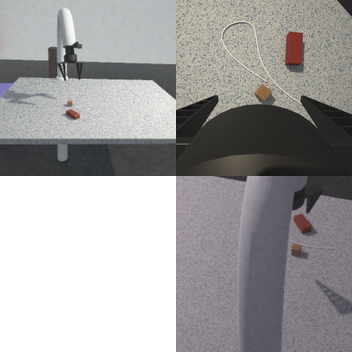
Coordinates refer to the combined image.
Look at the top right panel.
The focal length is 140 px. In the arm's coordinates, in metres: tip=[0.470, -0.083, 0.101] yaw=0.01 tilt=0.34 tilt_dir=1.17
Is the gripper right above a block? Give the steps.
Block: at (263, 92)
Spot straight below the gripper: (250, 96)
Gap right in the picture ≈ 0.024 m
Gap up in the picture ≈ 0.008 m
Picture right, in the arm's axes = (cos(yaw), sin(yaw)) = (cos(0.01), sin(0.01)) = (1.000, 0.010)
Picture up, in the arm's axes = (-sin(yaw), cos(yaw)) = (-0.010, 1.000)
Move = gap right × picture right + gap up × picture up = 0.024 × (1.000, 0.010) + 0.008 × (-0.010, 1.000) = (0.024, 0.008) m
Goal = tip + move = (0.470, -0.083) + (0.024, 0.008) = (0.494, -0.075) m
Distance to move = √(0.024² + 0.008²) = 0.025 m
Lined up (within 0.02 m)? 0.025 ≥ 0.02, so no
